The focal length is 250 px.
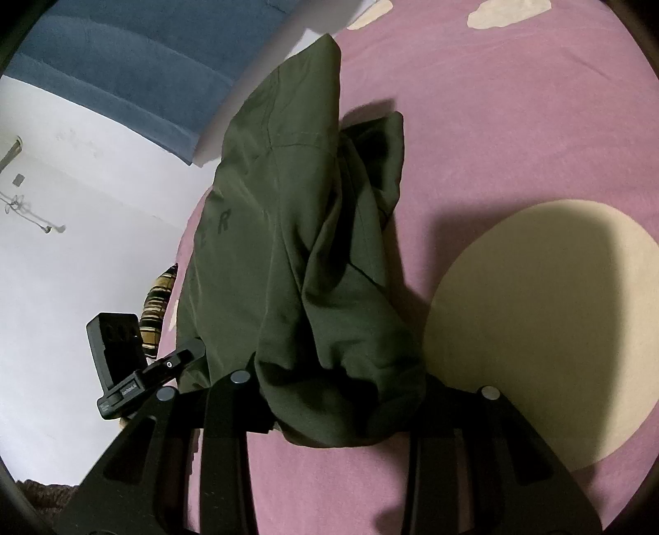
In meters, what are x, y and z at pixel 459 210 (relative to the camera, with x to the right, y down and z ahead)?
(0.053, -0.024, 0.093)

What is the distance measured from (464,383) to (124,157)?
1.364 m

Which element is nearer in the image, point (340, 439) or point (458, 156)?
point (340, 439)

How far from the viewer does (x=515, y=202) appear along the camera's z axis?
73 mm

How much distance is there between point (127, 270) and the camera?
3.360ft

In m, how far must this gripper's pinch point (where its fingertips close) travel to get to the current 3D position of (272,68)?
0.781

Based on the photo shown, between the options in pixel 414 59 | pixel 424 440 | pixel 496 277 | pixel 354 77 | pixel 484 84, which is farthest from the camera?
pixel 354 77

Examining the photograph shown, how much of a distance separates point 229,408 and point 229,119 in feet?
3.037

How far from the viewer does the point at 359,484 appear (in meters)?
0.077

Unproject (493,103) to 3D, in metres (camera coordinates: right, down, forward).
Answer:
(0.084, -0.084, 0.089)

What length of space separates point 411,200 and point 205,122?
0.793 m

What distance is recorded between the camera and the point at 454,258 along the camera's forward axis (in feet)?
0.293

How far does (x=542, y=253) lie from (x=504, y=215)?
0.87 inches

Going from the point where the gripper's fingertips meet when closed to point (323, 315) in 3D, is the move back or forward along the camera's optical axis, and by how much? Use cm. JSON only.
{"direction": "back", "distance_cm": 2.9}

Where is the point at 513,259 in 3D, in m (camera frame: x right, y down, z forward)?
(0.062, -0.003, 0.069)

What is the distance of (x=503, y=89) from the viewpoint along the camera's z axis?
0.085 m

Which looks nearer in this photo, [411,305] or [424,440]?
[424,440]

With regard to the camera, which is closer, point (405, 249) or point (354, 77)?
point (405, 249)

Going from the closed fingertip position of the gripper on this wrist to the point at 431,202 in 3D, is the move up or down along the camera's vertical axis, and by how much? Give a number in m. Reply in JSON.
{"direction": "up", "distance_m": 0.066}

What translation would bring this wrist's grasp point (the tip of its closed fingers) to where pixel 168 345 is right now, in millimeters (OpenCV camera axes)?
(-430, 170, 429)

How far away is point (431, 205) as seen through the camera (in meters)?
0.106

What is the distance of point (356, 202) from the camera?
0.426 feet

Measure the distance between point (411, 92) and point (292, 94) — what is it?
8.8 cm

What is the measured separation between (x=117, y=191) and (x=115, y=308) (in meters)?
0.630

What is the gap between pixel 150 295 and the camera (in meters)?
0.861

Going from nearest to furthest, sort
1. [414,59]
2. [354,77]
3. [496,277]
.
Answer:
[496,277]
[414,59]
[354,77]

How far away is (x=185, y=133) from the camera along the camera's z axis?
65.6cm
